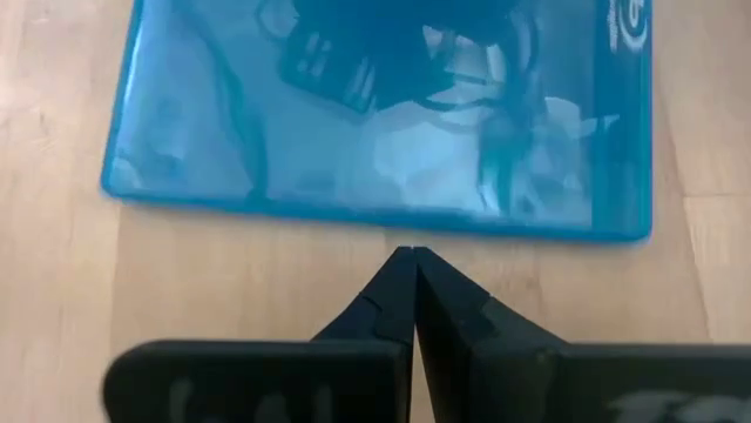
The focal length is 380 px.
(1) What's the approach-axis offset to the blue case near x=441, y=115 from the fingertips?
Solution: about 4.0 centimetres
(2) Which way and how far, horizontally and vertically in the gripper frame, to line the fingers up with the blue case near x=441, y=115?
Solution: right by 1.3 centimetres / up by 4.0 centimetres
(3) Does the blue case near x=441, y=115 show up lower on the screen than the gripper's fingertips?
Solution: no
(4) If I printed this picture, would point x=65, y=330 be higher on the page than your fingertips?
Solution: no
